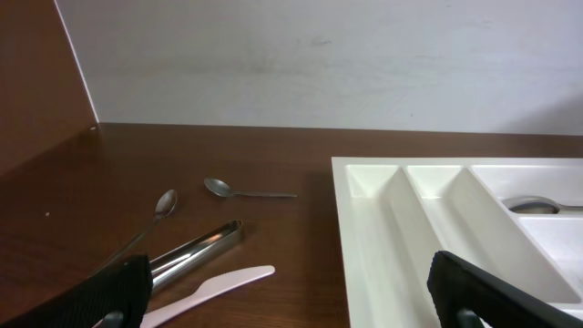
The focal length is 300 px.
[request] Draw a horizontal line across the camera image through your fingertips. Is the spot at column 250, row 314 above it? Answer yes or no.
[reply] No.
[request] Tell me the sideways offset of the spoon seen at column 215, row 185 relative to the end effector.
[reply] Roughly 11.0cm to the left.
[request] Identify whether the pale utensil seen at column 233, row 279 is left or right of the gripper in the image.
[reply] Left.
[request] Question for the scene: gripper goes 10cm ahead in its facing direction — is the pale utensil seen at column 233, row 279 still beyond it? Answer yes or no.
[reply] yes
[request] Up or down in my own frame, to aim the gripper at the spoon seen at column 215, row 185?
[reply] It's down.
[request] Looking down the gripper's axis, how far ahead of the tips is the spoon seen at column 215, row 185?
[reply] Roughly 29.5cm.
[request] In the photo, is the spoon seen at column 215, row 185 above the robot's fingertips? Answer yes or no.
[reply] Yes.
